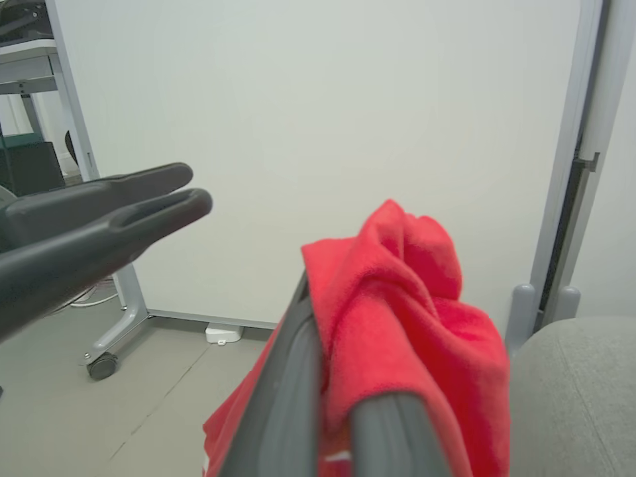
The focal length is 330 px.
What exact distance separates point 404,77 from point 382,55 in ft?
0.169

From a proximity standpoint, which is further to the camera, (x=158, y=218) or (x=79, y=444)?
(x=79, y=444)

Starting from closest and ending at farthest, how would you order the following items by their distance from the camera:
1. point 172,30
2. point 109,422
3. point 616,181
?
point 616,181 → point 172,30 → point 109,422

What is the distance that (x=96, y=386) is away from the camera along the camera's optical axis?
786mm

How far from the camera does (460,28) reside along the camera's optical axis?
490 millimetres

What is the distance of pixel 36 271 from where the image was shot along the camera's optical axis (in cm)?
8.7

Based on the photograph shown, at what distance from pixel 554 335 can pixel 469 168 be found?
1.029ft

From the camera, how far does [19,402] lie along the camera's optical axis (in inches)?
29.58

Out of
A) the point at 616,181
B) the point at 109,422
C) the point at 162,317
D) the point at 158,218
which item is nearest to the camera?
the point at 158,218

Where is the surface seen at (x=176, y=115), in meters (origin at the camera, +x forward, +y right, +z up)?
(0.679, -0.291, 0.253)

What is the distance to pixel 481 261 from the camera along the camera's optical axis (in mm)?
629

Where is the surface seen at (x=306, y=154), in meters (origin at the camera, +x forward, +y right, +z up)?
(0.638, -0.023, 0.165)

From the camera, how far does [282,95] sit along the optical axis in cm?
60.6

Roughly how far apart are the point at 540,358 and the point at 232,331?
2.406 feet

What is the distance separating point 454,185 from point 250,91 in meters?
0.422

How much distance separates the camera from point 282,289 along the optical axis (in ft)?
2.571

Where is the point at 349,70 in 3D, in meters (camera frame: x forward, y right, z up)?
(0.559, 0.054, 0.292)

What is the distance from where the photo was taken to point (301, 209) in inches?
27.03

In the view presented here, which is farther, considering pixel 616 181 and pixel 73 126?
pixel 73 126

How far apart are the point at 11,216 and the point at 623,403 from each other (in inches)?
16.80

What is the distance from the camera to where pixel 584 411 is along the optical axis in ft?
0.881

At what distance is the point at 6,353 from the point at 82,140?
25.66 inches

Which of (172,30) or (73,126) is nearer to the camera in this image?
(172,30)
